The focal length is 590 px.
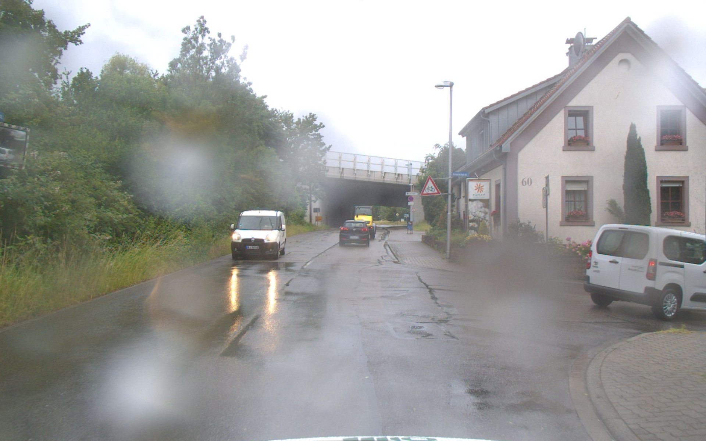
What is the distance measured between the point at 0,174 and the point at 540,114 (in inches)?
740

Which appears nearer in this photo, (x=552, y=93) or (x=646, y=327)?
(x=646, y=327)

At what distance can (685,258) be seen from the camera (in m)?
12.1

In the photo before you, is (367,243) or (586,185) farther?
(367,243)

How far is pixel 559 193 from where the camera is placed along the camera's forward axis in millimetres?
23257

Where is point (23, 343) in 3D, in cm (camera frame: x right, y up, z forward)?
(-505, -182, 896)

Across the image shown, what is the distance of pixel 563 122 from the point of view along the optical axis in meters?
23.3

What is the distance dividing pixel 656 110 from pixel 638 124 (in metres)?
0.87

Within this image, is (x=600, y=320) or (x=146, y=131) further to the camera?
(x=146, y=131)

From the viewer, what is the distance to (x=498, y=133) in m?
26.9

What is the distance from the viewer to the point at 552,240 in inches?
908

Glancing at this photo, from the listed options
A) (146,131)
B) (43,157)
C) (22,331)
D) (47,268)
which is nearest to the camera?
(22,331)

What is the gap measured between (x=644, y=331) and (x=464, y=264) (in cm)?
1168

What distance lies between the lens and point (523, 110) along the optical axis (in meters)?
26.9

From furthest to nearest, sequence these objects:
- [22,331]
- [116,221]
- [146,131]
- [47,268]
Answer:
[146,131] → [116,221] → [47,268] → [22,331]

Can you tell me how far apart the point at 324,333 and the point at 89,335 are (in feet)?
19.5

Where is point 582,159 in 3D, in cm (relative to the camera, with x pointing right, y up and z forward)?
(859, 211, 2280)

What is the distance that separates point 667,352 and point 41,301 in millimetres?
8889

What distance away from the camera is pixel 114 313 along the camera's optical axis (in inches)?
491

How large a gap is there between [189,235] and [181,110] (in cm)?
1098

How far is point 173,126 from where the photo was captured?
90.3 ft

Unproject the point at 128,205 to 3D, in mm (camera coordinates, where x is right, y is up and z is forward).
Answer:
(-6155, 291, 15897)

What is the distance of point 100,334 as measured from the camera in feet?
38.4
